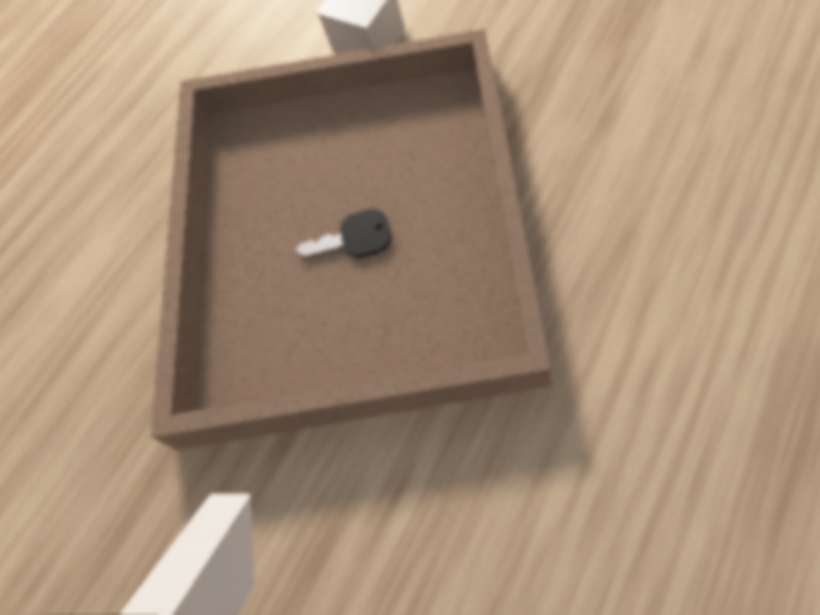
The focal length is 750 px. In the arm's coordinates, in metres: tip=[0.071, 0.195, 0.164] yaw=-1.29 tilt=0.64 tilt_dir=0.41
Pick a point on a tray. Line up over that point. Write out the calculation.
Tray: at (334, 306)
Spot straight below the gripper: (557, 593)
Error right in the image ≈ -0.090 m
Error up in the image ≈ 0.114 m
Image right, in the arm's axes = (cos(yaw), sin(yaw)) = (cos(-1.29), sin(-1.29)) = (0.277, -0.961)
Image up, in the arm's axes = (-sin(yaw), cos(yaw)) = (0.961, 0.277)
Move = error right · image right + error up · image up = -0.090 · (0.277, -0.961) + 0.114 · (0.961, 0.277) = (0.085, 0.118) m
Goal = tip + move = (0.071, 0.195) + (0.085, 0.118) = (0.156, 0.313) m
Distance to move = √(0.085² + 0.118²) = 0.145 m
Lined up already (within 0.02 m)? 0.145 ≥ 0.02, so no
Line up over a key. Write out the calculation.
Key: at (353, 237)
Spot straight below the gripper: (557, 593)
Error right in the image ≈ -0.084 m
Error up in the image ≈ 0.146 m
Image right, in the arm's axes = (cos(yaw), sin(yaw)) = (cos(-1.29), sin(-1.29)) = (0.277, -0.961)
Image up, in the arm's axes = (-sin(yaw), cos(yaw)) = (0.961, 0.277)
Move = error right · image right + error up · image up = -0.084 · (0.277, -0.961) + 0.146 · (0.961, 0.277) = (0.117, 0.121) m
Goal = tip + move = (0.071, 0.195) + (0.117, 0.121) = (0.188, 0.316) m
Distance to move = √(0.117² + 0.121²) = 0.168 m
Lined up already (within 0.02 m)? 0.168 ≥ 0.02, so no
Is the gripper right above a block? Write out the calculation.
Block: at (361, 15)
Spot straight below the gripper: (557, 593)
Error right in the image ≈ -0.083 m
Error up in the image ≈ 0.259 m
Image right, in the arm's axes = (cos(yaw), sin(yaw)) = (cos(-1.29), sin(-1.29)) = (0.277, -0.961)
Image up, in the arm's axes = (-sin(yaw), cos(yaw)) = (0.961, 0.277)
Move = error right · image right + error up · image up = -0.083 · (0.277, -0.961) + 0.259 · (0.961, 0.277) = (0.226, 0.152) m
Goal = tip + move = (0.071, 0.195) + (0.226, 0.152) = (0.297, 0.347) m
Distance to move = √(0.226² + 0.152²) = 0.272 m
Lined up (within 0.02 m)? 0.272 ≥ 0.02, so no
